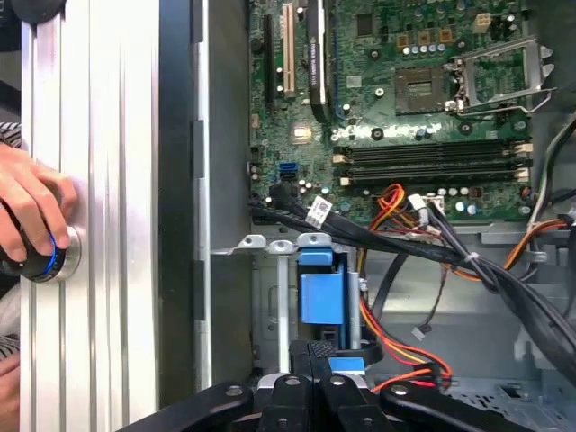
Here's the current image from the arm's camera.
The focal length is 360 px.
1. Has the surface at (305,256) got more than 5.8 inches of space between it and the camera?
Yep
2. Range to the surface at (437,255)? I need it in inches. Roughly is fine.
About 10 inches.
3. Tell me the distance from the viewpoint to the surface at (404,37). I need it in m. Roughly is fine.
It's 0.31 meters away.
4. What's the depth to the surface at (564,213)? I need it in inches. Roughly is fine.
12 inches, roughly.
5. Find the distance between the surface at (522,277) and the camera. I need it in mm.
Depth: 274 millimeters.
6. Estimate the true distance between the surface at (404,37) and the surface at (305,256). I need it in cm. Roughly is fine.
The distance is about 24 centimeters.
